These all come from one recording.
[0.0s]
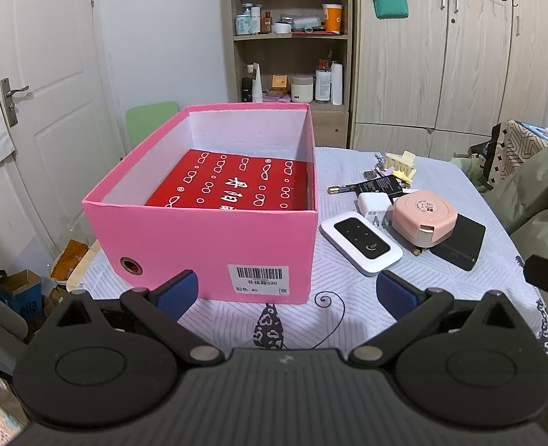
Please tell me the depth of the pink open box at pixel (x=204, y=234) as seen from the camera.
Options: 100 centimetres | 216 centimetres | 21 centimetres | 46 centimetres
21 centimetres
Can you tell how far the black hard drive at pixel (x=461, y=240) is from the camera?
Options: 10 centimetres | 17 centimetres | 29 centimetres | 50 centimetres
29 centimetres
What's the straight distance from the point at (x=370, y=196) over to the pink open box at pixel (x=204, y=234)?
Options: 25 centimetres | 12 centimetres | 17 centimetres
25 centimetres
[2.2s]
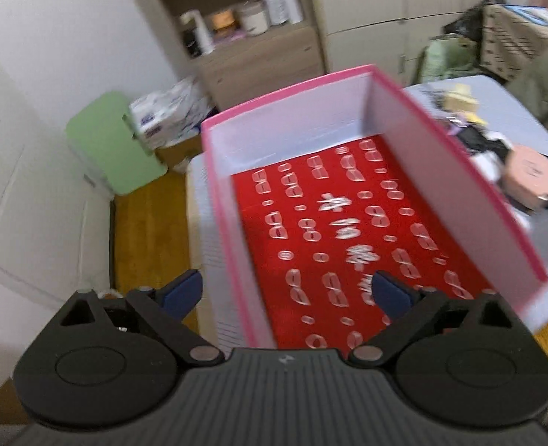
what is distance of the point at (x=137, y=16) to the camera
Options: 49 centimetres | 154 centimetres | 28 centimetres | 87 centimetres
87 centimetres
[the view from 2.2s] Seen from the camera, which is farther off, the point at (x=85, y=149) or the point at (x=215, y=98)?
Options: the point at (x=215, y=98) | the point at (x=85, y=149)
the point at (x=85, y=149)
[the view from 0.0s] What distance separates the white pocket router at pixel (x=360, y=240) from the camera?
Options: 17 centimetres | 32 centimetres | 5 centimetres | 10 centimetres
32 centimetres
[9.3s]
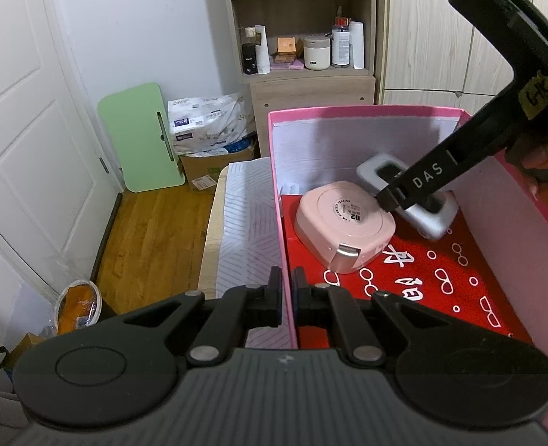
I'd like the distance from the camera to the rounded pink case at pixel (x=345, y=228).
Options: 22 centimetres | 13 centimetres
22 centimetres
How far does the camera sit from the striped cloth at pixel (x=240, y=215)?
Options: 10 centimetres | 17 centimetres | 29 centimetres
29 centimetres
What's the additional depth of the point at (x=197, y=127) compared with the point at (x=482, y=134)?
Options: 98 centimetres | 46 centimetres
98 centimetres
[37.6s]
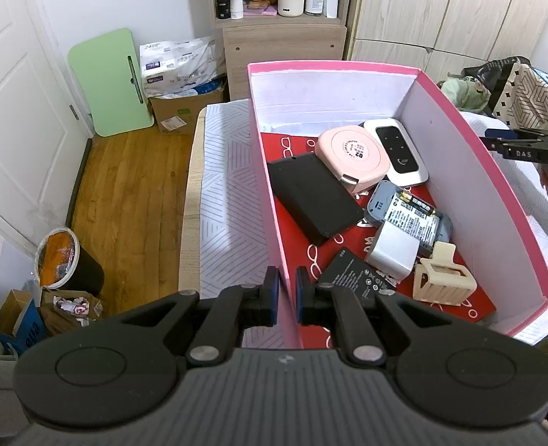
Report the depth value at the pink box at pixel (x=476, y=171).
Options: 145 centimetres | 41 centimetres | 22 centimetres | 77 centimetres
22 centimetres
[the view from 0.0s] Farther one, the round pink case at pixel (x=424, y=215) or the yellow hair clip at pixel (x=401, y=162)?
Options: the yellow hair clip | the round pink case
the yellow hair clip
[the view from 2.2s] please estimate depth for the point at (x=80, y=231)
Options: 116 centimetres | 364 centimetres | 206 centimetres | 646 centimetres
116 centimetres
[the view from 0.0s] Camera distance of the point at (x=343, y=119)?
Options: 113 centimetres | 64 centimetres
113 centimetres
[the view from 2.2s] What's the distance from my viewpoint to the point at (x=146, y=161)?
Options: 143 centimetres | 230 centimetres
143 centimetres
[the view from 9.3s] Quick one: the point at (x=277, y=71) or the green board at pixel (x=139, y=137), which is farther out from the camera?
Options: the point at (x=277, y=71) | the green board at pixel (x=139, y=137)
the green board at pixel (x=139, y=137)
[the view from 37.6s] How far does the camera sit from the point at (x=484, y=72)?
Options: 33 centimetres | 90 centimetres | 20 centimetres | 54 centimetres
90 centimetres
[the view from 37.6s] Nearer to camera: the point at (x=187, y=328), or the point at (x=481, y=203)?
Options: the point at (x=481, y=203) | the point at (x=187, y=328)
the point at (x=187, y=328)
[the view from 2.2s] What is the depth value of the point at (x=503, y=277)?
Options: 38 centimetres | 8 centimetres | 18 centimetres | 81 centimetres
18 centimetres
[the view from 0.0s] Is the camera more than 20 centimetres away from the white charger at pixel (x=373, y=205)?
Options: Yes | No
Yes
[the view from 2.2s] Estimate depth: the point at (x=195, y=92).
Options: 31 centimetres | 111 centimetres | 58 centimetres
111 centimetres
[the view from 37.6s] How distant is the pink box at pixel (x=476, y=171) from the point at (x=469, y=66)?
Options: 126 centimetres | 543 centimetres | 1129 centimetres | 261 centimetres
126 centimetres
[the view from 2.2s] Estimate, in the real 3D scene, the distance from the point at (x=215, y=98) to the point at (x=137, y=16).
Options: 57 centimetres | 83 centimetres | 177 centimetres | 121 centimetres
57 centimetres
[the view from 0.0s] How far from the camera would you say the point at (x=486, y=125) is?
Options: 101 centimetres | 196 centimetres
101 centimetres
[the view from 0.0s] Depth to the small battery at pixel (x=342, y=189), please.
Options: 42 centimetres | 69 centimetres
42 centimetres
